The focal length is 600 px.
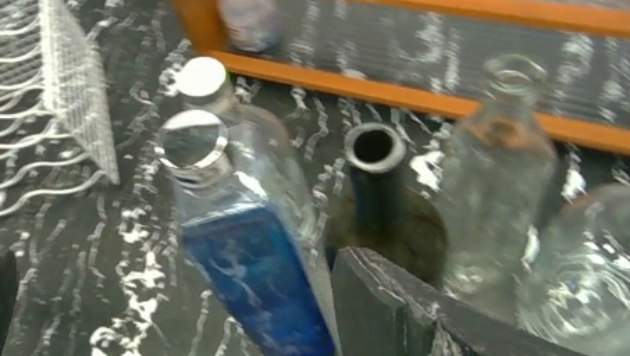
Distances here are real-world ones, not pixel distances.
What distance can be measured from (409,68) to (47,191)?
0.426m

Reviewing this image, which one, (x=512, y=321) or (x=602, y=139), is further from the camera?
(x=602, y=139)

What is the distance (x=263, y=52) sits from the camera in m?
0.708

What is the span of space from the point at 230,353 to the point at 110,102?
352 mm

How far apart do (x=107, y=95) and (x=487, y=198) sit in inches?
19.46

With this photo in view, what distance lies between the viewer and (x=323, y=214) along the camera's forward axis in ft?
1.972

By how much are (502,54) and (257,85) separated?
0.258 meters

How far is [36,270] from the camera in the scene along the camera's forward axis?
0.609 metres

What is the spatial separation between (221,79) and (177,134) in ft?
0.406

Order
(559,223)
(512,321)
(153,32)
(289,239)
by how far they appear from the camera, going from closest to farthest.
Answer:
(289,239)
(559,223)
(512,321)
(153,32)

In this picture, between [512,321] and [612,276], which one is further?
[512,321]

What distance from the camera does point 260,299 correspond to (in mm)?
390

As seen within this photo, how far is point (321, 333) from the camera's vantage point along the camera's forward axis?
1.561ft

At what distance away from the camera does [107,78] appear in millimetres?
733

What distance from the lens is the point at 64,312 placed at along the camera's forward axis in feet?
1.903

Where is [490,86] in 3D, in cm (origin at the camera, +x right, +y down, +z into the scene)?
(9.2, -4.9, 34.8)

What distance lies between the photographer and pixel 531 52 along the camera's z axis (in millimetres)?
661

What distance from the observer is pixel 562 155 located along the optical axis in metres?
0.599

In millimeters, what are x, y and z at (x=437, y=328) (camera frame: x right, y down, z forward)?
(18, 23, 94)

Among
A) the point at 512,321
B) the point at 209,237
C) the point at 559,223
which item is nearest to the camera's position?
the point at 209,237

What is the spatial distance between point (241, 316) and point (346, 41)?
39.8 centimetres

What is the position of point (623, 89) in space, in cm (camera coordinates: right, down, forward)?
(28.4, -8.2, 62.4)

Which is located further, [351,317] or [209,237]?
[209,237]
